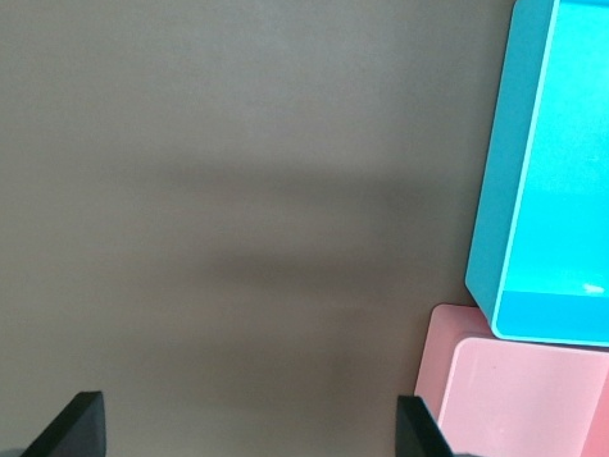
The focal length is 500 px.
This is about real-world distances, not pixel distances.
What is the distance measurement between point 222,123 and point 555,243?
0.376 m

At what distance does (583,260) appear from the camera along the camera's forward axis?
546mm

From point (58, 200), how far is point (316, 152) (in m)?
0.272

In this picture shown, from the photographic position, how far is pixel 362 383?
0.576m

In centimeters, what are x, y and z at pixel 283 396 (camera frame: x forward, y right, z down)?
(57.5, -2.4, 19.5)

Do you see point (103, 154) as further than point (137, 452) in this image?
No

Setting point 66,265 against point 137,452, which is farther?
point 137,452

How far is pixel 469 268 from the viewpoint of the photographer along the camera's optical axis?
53.7 centimetres

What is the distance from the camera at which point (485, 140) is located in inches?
20.17

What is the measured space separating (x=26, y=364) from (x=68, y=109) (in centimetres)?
29.4

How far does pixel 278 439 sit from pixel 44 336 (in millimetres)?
296

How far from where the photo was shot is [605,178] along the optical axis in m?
0.524

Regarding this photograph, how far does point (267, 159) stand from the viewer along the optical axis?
506 millimetres

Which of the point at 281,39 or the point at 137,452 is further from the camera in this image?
the point at 137,452

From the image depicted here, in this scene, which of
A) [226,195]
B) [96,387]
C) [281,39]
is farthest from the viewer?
[96,387]

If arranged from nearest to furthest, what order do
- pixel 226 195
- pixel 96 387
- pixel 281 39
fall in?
pixel 281 39
pixel 226 195
pixel 96 387

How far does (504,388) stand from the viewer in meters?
0.581

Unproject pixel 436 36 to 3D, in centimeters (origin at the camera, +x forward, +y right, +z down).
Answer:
(48.4, 12.8, -18.7)

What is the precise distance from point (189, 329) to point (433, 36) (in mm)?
399

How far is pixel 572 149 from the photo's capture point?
515 mm

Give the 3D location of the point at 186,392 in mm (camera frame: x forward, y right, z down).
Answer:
(569, -137, 190)

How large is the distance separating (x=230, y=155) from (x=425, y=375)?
31.9 centimetres

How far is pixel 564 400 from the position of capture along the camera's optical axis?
58.8cm
